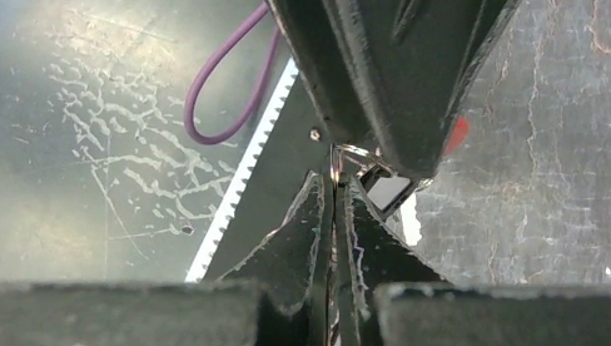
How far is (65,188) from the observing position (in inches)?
19.68

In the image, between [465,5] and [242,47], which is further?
[242,47]

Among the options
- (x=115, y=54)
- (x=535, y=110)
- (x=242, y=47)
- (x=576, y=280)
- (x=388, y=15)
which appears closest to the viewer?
(x=388, y=15)

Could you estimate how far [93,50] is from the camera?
20.64 inches

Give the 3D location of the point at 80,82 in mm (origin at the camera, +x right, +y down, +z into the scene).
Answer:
(-212, -87, 520)

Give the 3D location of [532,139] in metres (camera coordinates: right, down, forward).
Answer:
(0.175, -0.025, 0.406)

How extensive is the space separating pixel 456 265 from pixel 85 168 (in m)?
0.331

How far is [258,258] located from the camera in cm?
9.2

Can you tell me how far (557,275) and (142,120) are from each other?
1.199 ft

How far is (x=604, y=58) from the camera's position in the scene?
1.320ft

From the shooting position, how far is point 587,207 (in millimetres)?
386

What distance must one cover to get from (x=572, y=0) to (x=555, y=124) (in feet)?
0.352

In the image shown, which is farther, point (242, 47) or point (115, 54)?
point (115, 54)

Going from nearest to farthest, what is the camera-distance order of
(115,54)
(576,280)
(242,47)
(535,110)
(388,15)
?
1. (388,15)
2. (576,280)
3. (535,110)
4. (242,47)
5. (115,54)

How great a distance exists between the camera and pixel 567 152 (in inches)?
15.62

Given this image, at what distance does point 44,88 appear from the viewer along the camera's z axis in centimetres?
53.0

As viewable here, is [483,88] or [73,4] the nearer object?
[483,88]

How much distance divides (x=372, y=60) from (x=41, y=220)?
1.505 feet

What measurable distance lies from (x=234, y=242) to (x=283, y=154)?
0.081 m

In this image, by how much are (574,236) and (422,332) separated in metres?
0.401

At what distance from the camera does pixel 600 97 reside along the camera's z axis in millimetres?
398

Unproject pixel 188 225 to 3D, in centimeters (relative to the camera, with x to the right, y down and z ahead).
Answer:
(-9.6, 4.2, 46.2)

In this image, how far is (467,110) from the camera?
16.66 inches
